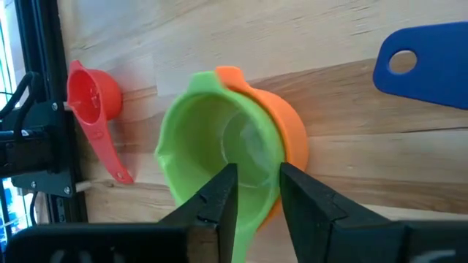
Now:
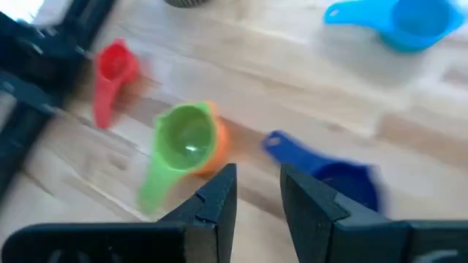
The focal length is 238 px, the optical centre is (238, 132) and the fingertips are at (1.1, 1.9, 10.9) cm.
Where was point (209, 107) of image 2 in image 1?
[218, 77]
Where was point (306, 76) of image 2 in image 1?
out of view
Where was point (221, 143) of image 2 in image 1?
[279, 122]
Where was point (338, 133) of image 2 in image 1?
out of view
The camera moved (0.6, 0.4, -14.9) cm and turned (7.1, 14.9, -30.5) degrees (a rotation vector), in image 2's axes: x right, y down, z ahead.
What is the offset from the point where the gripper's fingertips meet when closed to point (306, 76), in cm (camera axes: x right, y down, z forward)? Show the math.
In image 1: out of view, so can't triangulate
Depth by eye ≈ 31.3 cm
Right of the camera = (x − centre x) × depth / focal length = (306 − 238) × 31.3 / 238 = 8.9 cm
Down from the camera = (y − centre y) × depth / focal length = (76 − 132) × 31.3 / 238 = -7.4 cm
From the fingertips = (right, down, depth) − fingertips = (8.9, -7.4, 31.3) − (1.1, 1.9, 10.9) = (7.8, -9.3, 20.4) cm
Between the fingers? no
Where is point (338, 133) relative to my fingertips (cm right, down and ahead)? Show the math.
In image 1: out of view, so can't triangulate
Depth by eye ≈ 28.8 cm
Right of the camera = (x − centre x) × depth / focal length = (338 − 238) × 28.8 / 238 = 12.1 cm
Down from the camera = (y − centre y) × depth / focal length = (133 − 132) × 28.8 / 238 = 0.1 cm
From the fingertips = (right, down, depth) − fingertips = (12.1, 0.1, 28.8) − (1.1, 1.9, 10.9) = (11.0, -1.8, 17.9) cm
Between the fingers? no
